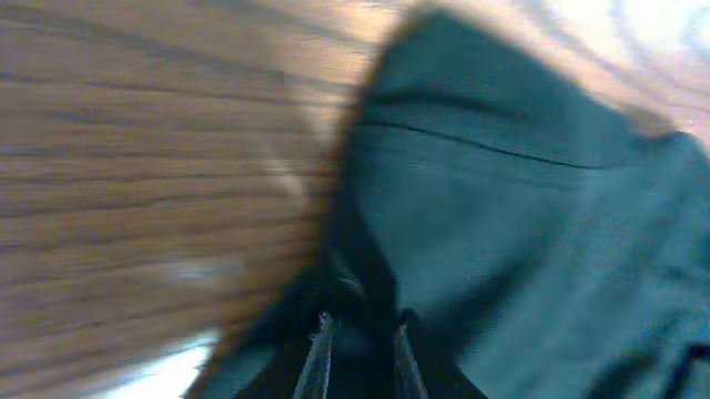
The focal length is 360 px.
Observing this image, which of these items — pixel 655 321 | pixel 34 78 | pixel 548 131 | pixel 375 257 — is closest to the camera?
pixel 34 78

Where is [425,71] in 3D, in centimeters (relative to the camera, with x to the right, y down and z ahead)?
(2.2, -4.2, 11.7)

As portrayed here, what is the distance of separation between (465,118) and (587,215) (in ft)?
0.371

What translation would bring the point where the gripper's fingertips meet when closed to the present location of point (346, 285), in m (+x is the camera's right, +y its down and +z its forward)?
(-0.003, -0.007, 0.017)

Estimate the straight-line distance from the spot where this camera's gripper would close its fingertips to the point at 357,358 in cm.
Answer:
2.8

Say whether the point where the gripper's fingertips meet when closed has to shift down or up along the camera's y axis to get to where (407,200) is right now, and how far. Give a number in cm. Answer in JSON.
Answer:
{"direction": "up", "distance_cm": 3.4}

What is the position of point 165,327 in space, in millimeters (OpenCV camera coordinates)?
(-46, 31, 86)

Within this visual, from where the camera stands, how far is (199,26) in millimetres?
79

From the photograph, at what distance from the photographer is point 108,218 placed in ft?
0.250

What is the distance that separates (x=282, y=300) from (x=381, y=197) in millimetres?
43

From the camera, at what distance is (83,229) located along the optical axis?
0.074 m

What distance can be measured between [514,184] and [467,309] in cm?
5.6

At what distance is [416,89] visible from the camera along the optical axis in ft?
0.379

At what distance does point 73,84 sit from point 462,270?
13.0 centimetres

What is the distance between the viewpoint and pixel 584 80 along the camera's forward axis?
0.570 ft

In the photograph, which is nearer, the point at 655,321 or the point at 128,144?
the point at 128,144

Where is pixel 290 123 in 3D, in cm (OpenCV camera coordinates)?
(-1.8, -2.0, 9.5)

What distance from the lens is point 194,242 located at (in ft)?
0.285

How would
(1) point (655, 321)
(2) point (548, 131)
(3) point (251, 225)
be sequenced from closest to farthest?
1. (3) point (251, 225)
2. (2) point (548, 131)
3. (1) point (655, 321)

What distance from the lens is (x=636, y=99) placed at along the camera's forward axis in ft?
0.687

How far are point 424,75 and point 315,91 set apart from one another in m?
0.040

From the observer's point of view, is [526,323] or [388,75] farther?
[526,323]

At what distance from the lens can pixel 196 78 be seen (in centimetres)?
8.1

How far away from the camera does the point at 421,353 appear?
69mm

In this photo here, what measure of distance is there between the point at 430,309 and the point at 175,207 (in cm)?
9.6

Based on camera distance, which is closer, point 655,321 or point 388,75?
point 388,75

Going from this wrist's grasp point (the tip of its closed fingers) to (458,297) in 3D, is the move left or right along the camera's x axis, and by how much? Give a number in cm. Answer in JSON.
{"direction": "right", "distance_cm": 4.1}
